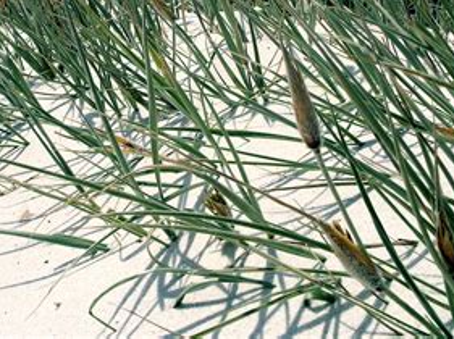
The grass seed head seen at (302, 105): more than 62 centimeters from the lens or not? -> yes
